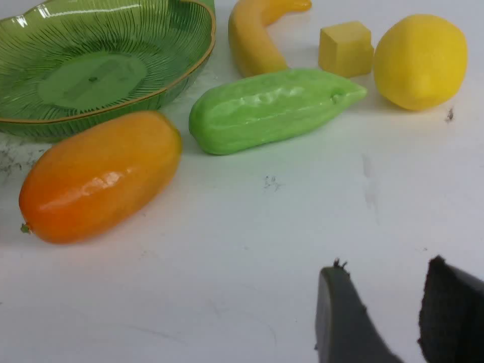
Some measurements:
(1) Compared to 0.026 metres, is the gourd at (260,110) wider? (Y/N)
Solution: Y
(2) Who's farther from the camera here, the lemon or the yellow cube? Answer in a sentence.
Solution: I think the yellow cube.
(3) Tell me the actual length of the gourd at (260,110). Answer in metres. Answer in a sentence.
Solution: It measures roughly 0.12 metres.
